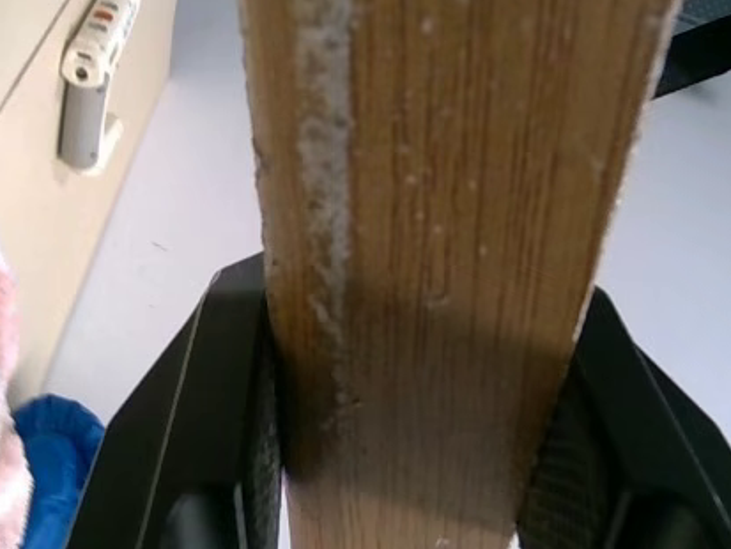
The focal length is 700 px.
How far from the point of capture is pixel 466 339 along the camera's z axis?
0.211 ft

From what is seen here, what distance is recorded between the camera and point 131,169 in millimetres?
788

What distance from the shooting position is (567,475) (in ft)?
0.224

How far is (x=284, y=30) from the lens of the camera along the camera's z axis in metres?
0.051

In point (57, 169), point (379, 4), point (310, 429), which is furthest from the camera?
point (57, 169)

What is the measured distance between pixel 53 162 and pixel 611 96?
49.7 cm

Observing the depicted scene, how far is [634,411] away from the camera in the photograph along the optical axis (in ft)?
0.209

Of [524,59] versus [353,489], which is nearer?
[524,59]

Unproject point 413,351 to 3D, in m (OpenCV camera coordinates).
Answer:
(0.004, 0.007, 0.065)

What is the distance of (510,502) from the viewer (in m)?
0.082

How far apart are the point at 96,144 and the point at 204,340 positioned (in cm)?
46.1

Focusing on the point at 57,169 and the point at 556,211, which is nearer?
the point at 556,211

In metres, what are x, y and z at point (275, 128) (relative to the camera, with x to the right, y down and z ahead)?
(-0.007, -0.012, 0.054)

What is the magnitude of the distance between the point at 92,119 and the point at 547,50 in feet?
1.533

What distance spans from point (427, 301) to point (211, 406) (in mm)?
21

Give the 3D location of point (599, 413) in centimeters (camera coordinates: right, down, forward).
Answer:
(2.1, 1.2, 6.4)

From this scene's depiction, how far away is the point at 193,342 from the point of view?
6.7 cm

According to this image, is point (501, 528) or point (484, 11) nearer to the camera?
point (484, 11)

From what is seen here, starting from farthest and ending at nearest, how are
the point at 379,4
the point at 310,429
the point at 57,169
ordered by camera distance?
the point at 57,169 → the point at 310,429 → the point at 379,4

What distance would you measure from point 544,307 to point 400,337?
13 mm

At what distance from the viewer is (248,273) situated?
0.078m

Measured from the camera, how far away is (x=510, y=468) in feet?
0.253

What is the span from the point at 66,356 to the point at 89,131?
26.2 cm
